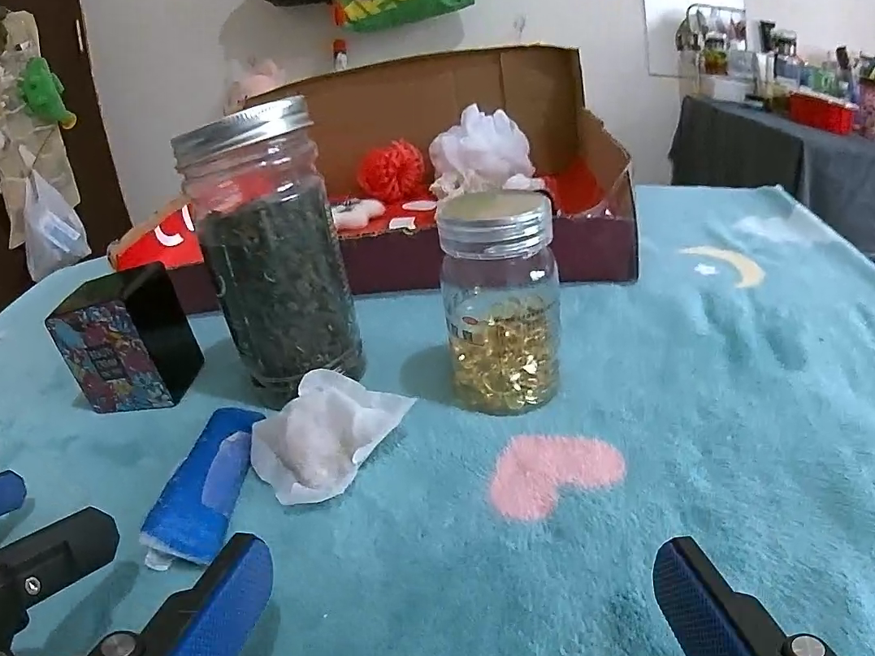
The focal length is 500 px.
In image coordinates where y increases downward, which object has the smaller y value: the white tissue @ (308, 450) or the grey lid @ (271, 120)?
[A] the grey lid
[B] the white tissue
A
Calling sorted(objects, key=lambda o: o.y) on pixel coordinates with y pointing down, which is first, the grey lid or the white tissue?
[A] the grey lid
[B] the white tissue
A
